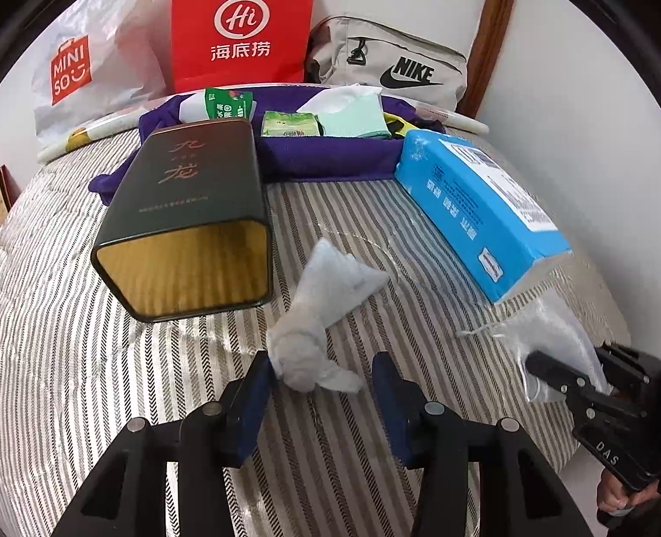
please estimate depth for the purple cloth located at (327, 158)
Measure in millimetres. Answer in JSON. -> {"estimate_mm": 205}
Camera distance of the crumpled pale cloth located at (322, 328) in millimetres? Answer in JSON. -> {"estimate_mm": 124}
Distance to the blue tissue pack located at (477, 210) exceeds distance to the striped bedcover located at (111, 358) by how much in millimetres? Answer in JSON. -> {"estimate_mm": 60}
So how far is the spot at pixel (364, 475) from the spot at pixel (332, 377) in millimetres? Answer in JSON. -> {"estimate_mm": 51}
Range to the spot at pixel (517, 352) in millimetres? Answer in JSON. -> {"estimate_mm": 148}
which is nearer, the dark tin box located at (189, 219) or the spot at pixel (383, 229)
Answer in JSON. -> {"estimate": "dark tin box located at (189, 219)"}
